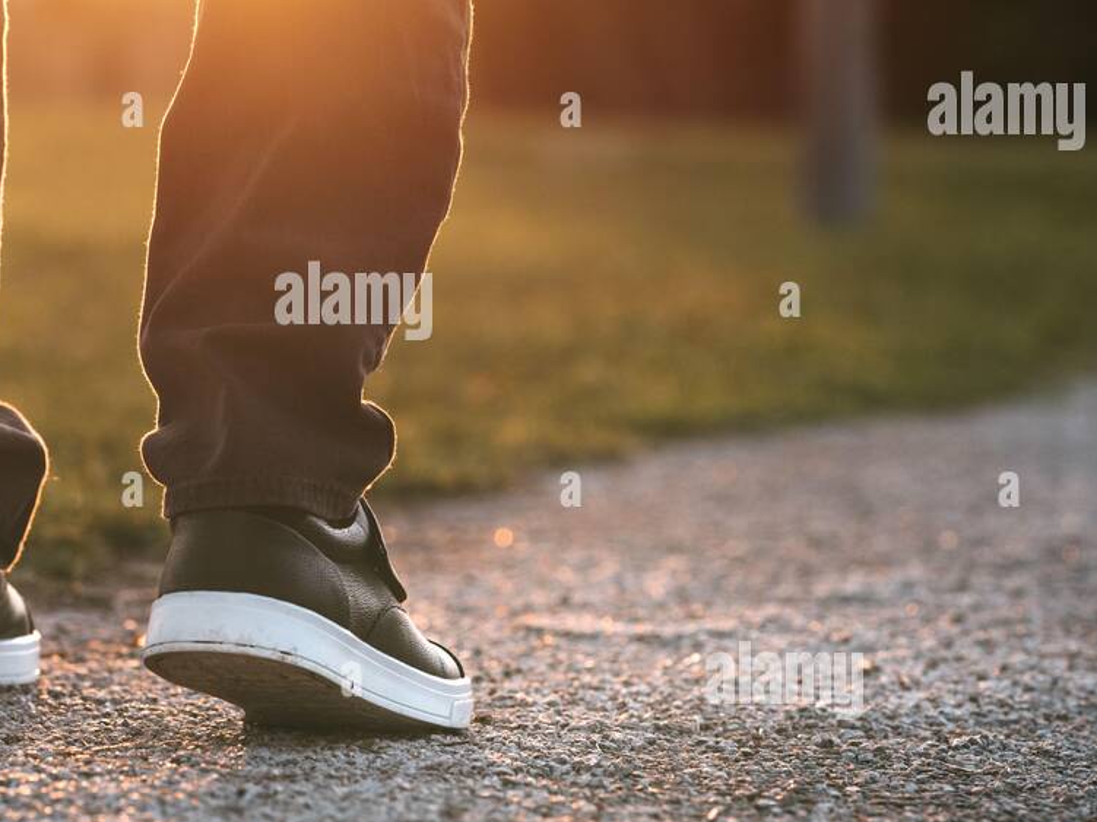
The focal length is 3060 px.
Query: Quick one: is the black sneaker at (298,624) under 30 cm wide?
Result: Yes
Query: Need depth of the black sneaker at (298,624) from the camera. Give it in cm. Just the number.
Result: 147.4
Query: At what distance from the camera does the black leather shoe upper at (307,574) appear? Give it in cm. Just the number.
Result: 148.4
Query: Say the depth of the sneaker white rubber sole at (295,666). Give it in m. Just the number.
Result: 1.472
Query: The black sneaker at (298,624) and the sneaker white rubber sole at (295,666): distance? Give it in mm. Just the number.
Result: 21
